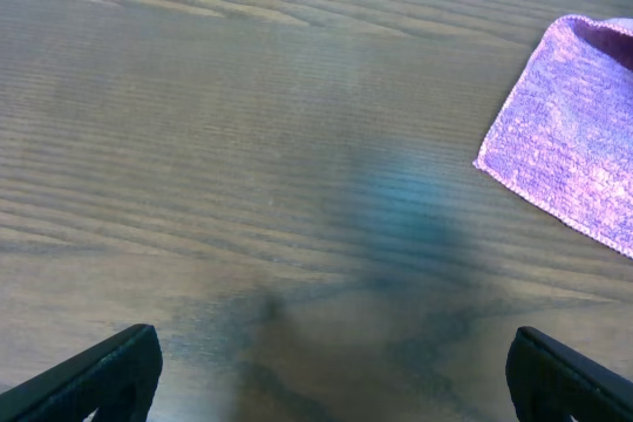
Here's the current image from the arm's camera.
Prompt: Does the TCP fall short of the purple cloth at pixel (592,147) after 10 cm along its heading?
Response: yep

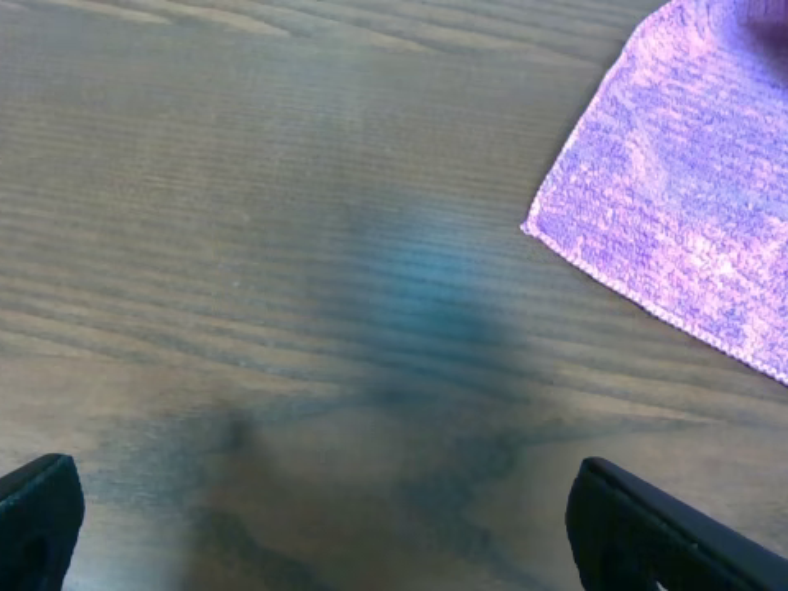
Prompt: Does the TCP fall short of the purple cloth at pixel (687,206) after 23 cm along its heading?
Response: nope

